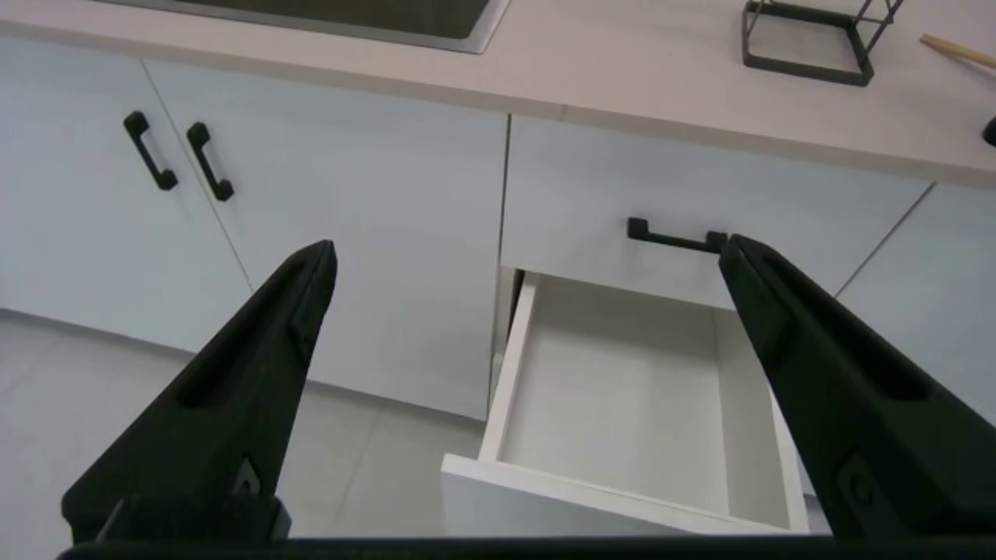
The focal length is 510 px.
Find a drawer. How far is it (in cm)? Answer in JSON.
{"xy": [593, 178], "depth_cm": 51.3}
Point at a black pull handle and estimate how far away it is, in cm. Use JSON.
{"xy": [136, 125], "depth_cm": 59.0}
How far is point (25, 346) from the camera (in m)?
1.153
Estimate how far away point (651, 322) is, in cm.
80.0
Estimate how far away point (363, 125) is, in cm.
52.6
